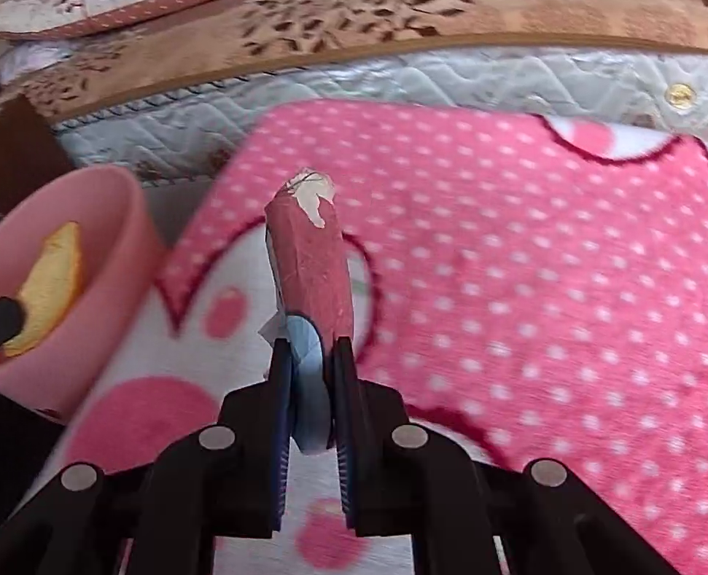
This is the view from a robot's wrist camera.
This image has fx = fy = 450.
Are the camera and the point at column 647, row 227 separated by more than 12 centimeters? Yes
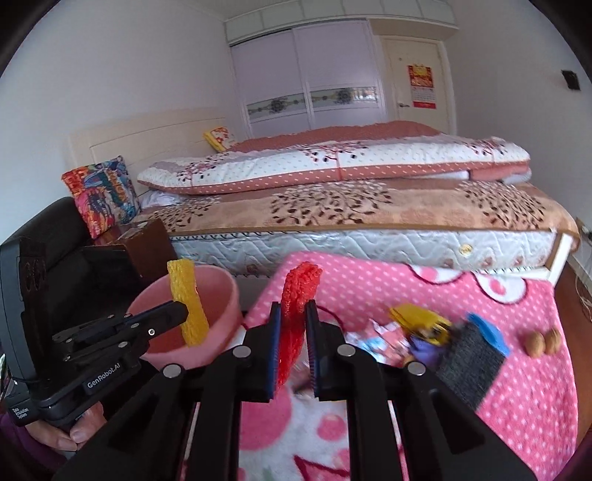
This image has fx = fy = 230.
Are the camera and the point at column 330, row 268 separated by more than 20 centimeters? Yes
